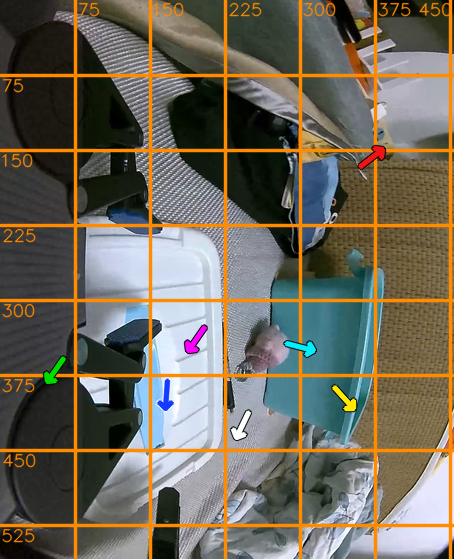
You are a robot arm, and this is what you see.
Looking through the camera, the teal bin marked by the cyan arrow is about 13.2 inches away.
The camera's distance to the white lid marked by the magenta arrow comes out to 9.1 inches.
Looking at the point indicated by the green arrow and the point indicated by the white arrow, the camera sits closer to the point indicated by the green arrow.
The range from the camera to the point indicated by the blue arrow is 8.3 inches.
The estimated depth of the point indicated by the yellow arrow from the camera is 10.9 inches.
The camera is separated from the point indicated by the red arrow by 19.3 inches.
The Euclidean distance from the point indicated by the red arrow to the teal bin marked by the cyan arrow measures 20.3 inches.
